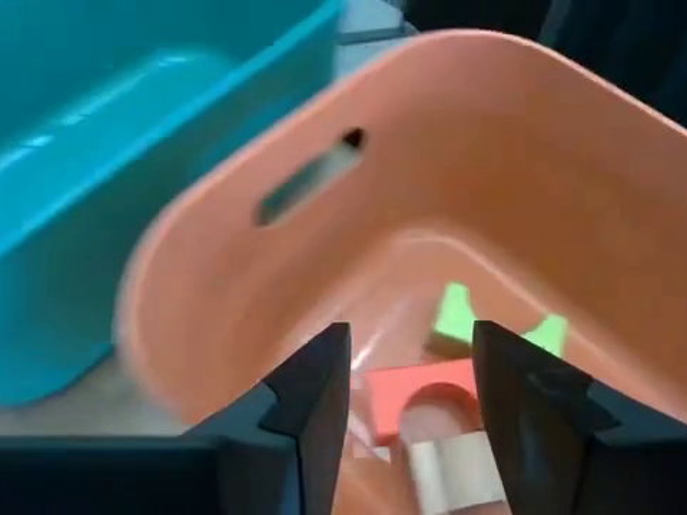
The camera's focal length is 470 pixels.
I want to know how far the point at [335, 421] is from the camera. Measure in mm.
84 mm

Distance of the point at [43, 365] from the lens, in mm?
193 mm

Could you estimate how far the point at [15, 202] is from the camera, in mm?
281 mm

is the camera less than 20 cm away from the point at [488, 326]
yes

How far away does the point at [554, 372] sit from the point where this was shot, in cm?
7.6 cm

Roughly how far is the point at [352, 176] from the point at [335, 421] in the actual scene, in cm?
13.6 cm

